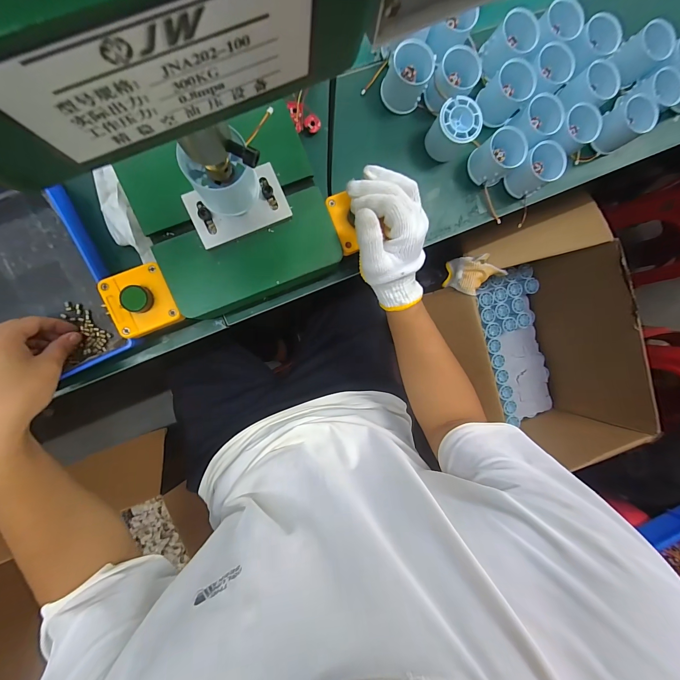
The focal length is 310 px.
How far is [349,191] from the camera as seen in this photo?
335 millimetres

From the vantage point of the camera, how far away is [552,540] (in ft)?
0.706

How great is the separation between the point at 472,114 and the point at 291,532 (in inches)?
20.69

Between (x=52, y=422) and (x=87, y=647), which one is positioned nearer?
(x=87, y=647)

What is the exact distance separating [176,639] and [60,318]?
343mm

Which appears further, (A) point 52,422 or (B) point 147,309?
(A) point 52,422

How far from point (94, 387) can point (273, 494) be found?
110.1 centimetres

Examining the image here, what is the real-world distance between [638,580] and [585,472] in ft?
3.786

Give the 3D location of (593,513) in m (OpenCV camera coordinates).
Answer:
(0.201, 0.138, 0.243)

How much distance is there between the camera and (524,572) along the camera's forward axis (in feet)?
0.672

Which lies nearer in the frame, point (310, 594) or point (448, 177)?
point (310, 594)

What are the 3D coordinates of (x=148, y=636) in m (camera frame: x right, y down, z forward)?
(-0.149, 0.231, 0.238)

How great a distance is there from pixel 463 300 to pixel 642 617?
25.61 inches

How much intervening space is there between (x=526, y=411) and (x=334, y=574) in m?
1.244

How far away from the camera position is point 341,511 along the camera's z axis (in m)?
0.303

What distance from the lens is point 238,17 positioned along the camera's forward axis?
0.235ft

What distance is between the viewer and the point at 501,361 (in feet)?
3.689

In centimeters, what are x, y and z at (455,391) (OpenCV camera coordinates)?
(16.2, 7.3, 43.1)

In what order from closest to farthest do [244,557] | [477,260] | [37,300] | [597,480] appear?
[244,557], [37,300], [477,260], [597,480]

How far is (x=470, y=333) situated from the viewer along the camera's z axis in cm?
75.7

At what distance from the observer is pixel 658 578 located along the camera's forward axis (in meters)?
0.187

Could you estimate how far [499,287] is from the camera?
1104 millimetres

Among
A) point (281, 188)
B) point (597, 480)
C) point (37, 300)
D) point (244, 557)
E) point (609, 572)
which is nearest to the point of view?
point (609, 572)
